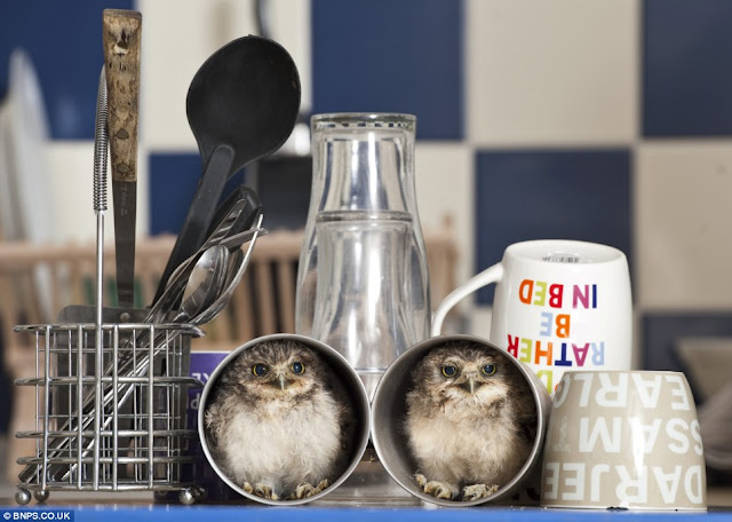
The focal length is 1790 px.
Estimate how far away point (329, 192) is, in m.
1.063
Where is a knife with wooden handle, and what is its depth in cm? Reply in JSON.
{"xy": [122, 135], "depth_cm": 99.7}
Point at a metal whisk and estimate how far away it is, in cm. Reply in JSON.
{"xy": [100, 250], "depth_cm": 95.4}
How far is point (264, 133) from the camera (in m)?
1.050
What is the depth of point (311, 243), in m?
1.067
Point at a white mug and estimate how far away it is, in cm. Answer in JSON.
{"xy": [558, 306], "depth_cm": 101.5}
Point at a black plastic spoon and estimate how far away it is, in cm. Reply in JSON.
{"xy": [235, 125], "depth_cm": 104.9}
